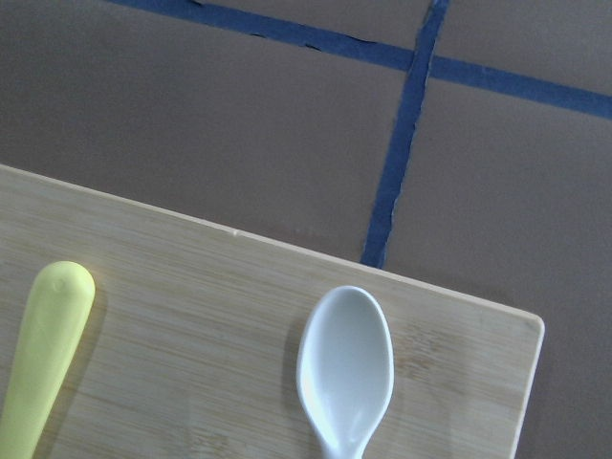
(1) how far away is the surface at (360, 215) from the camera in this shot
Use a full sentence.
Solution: Along the camera's viewing axis, the surface at (360, 215) is 7.2 inches out.
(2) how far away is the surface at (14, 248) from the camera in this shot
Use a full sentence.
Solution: Along the camera's viewing axis, the surface at (14, 248) is 6.7 inches out.
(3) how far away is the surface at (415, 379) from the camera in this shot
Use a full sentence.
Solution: Along the camera's viewing axis, the surface at (415, 379) is 6.4 inches out.
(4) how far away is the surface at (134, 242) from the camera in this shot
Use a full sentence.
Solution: Along the camera's viewing axis, the surface at (134, 242) is 6.7 inches out.
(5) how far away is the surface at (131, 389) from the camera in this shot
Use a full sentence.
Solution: Along the camera's viewing axis, the surface at (131, 389) is 6.5 inches out.
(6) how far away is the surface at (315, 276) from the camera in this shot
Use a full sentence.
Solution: Along the camera's viewing axis, the surface at (315, 276) is 6.6 inches out.
